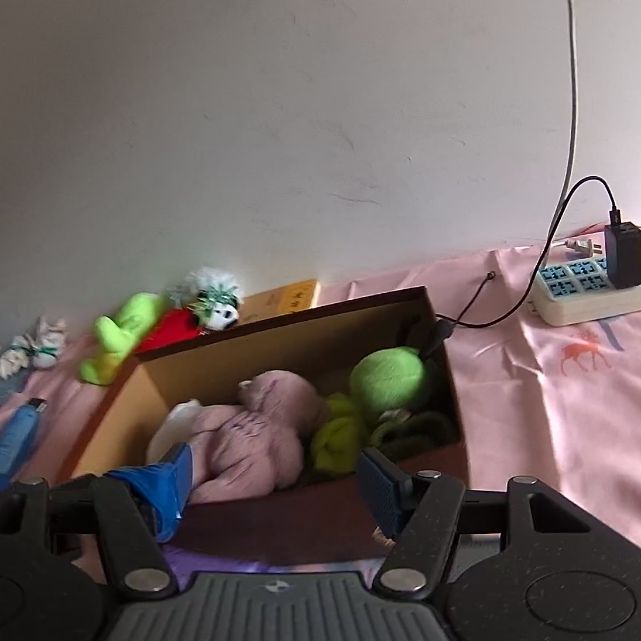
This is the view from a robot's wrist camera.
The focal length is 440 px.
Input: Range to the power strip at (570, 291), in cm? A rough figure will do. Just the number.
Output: 41
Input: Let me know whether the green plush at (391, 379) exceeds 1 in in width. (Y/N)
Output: Y
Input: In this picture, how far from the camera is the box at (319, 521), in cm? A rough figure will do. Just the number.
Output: 25
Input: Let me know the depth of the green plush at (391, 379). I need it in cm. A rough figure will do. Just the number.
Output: 28
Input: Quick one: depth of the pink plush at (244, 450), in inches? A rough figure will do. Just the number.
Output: 12
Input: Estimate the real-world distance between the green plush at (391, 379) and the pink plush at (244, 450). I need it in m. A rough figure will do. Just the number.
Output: 0.12
